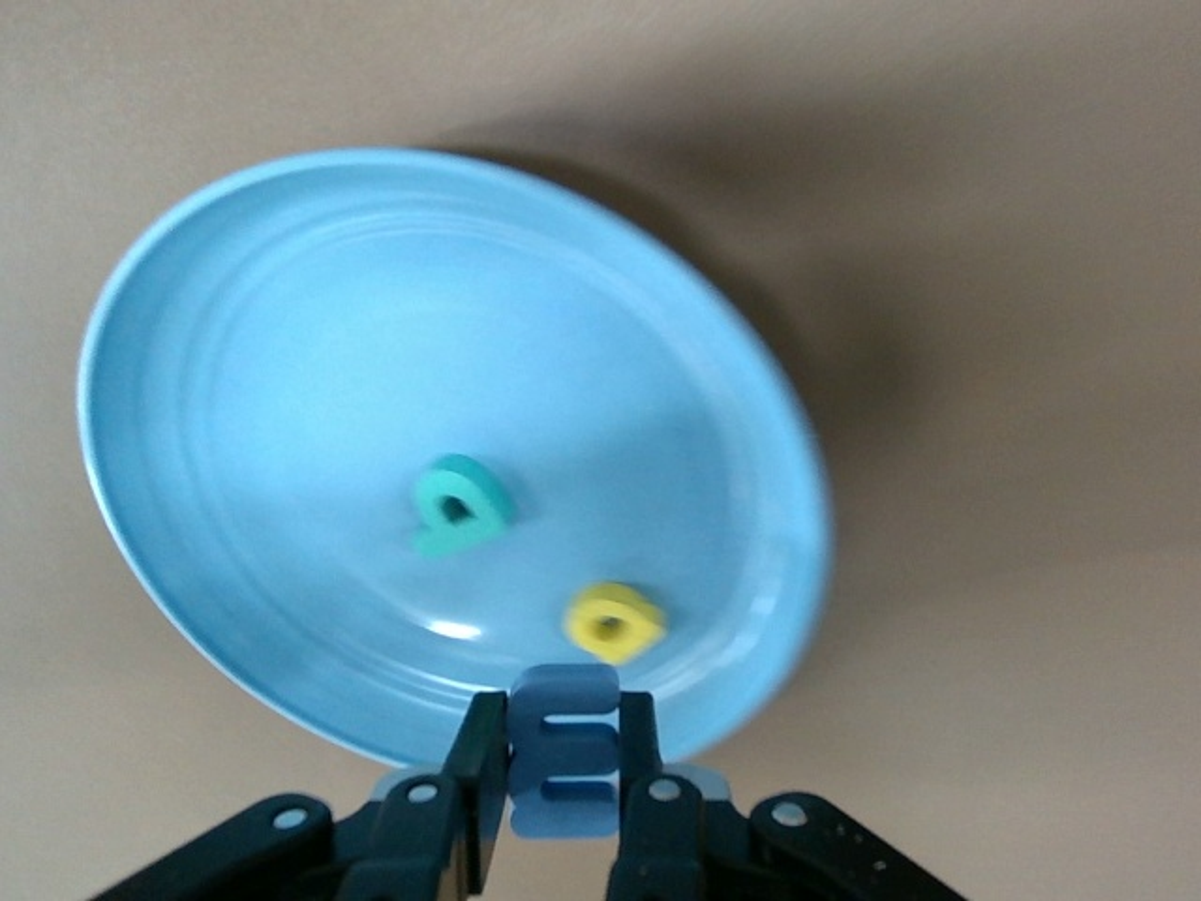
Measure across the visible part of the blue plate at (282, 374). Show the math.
Actual size ≈ 18.7 cm
Edges: (84, 464), (816, 449)
Size in pixels = √((816 − 84)² + (464 − 449)²) = 732 px
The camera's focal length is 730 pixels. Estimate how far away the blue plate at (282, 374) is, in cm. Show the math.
Depth = focal length × actual size ÷ size in pixels = 730 × 18.7 ÷ 732 = 18.6 cm
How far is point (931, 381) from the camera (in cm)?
17.5
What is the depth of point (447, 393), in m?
0.189
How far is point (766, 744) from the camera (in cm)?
24.6
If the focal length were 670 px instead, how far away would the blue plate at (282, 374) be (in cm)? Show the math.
Depth = focal length × actual size ÷ size in pixels = 670 × 18.7 ÷ 732 = 17.1 cm
